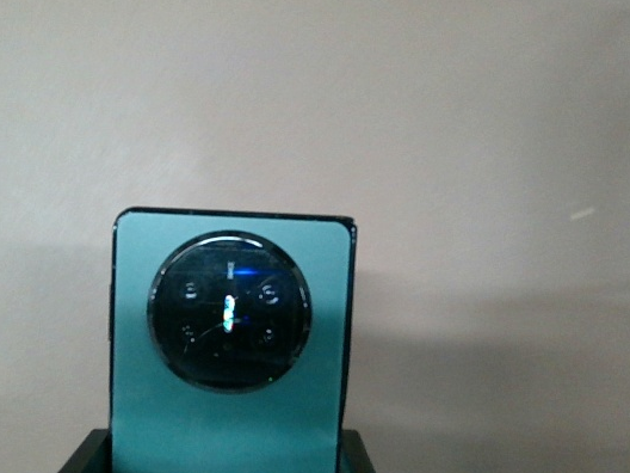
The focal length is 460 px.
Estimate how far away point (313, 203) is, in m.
0.223
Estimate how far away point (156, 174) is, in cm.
22.1
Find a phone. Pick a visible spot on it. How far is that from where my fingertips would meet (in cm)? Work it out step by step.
Where the fingertips would meet: pixel (227, 449), depth ≈ 16.4 cm
Phone: pixel (229, 318), depth ≈ 13.2 cm
Forward = object depth − fingertip depth = 13.2 − 16.4 = -3.2 cm
Right of the fingertips ≈ 0.3 cm
Down from the fingertips ≈ -4.9 cm
Distance = √(forward² + right² + down²) = √((-3.2)² + 0.3² + (-4.9)²) = 5.9 cm
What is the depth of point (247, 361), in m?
0.133
